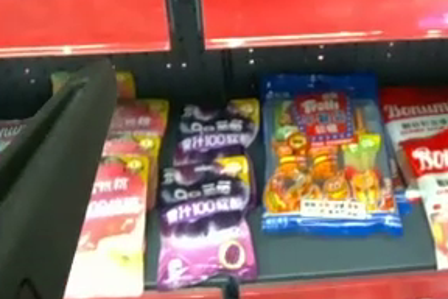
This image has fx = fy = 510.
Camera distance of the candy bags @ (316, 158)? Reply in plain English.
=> The distance from the camera to the candy bags @ (316, 158) is 63.1 cm.
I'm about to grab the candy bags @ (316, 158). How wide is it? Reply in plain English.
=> The real width of the candy bags @ (316, 158) is roughly 15.0 cm.
